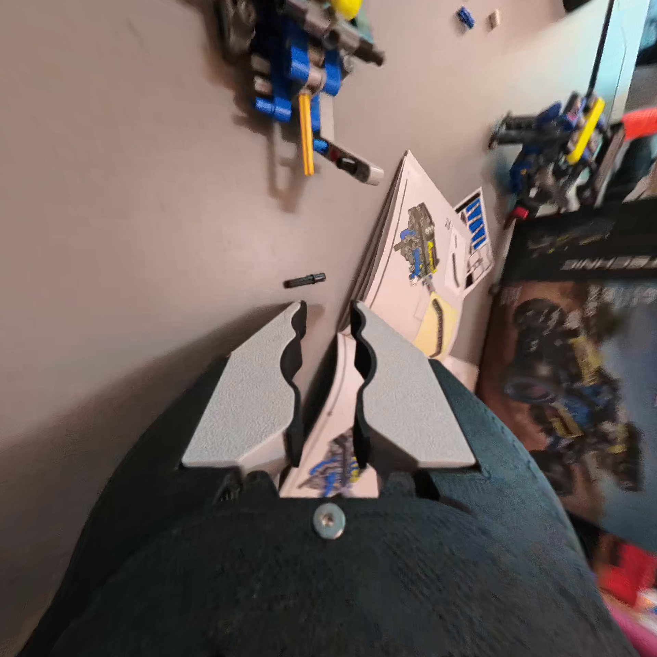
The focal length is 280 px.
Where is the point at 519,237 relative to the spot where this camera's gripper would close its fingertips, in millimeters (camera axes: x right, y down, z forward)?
(197, -79, 131)

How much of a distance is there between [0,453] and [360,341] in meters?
0.132

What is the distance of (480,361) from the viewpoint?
0.296 metres

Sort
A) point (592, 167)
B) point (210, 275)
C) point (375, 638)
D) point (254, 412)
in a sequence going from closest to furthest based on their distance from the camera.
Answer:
point (375, 638)
point (254, 412)
point (210, 275)
point (592, 167)

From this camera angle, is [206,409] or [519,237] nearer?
[206,409]

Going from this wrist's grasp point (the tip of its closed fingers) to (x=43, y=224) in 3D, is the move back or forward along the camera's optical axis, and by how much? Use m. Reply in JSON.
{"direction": "back", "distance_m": 0.058}

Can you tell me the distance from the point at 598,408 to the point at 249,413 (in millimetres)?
279

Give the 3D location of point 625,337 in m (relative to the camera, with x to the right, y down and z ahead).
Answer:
(0.228, 0.007, 0.211)

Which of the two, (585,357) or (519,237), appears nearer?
(585,357)

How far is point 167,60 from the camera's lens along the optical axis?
0.356 ft

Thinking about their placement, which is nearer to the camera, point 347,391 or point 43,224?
point 43,224

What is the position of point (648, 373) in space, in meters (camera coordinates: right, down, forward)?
(0.233, 0.032, 0.200)

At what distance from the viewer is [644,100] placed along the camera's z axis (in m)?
1.807

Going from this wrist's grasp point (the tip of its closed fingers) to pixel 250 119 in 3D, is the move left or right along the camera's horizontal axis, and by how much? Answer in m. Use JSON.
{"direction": "left", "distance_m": 0.036}

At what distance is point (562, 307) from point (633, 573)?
1584 mm

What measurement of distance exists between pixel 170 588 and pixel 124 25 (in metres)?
0.168

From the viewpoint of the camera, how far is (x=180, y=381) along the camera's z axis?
12.7 centimetres

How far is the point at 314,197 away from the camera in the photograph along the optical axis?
6.07 inches

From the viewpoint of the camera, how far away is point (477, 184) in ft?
0.805

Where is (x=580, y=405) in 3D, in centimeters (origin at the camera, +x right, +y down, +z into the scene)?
(20.7, 6.4, 22.7)

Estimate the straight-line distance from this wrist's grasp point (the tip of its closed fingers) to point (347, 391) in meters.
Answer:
0.057

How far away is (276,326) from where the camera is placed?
0.361 feet

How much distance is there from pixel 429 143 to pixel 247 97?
0.452 feet

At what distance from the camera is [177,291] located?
12.1 cm

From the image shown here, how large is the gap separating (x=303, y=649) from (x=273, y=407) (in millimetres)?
46

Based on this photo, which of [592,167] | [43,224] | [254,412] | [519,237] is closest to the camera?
[254,412]

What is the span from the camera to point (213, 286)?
0.425 feet
